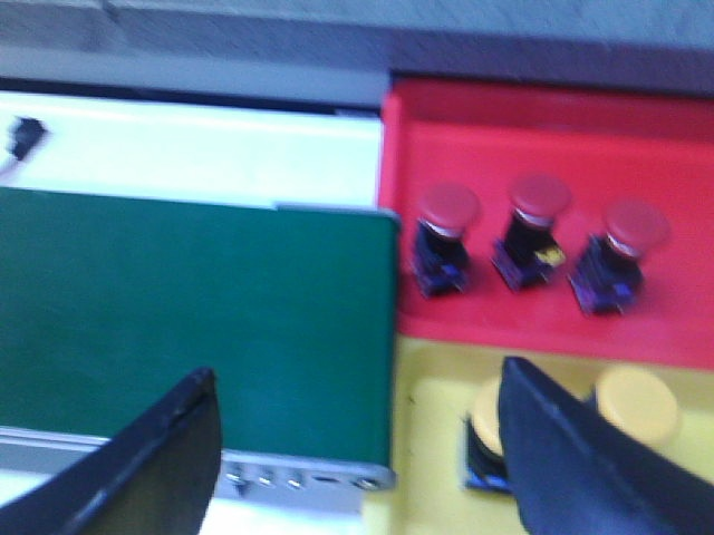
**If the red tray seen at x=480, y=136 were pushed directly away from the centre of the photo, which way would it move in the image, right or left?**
right

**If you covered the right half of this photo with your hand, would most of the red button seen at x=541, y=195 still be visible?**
no

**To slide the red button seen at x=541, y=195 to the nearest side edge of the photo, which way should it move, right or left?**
right

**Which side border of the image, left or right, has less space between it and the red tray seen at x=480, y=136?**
right

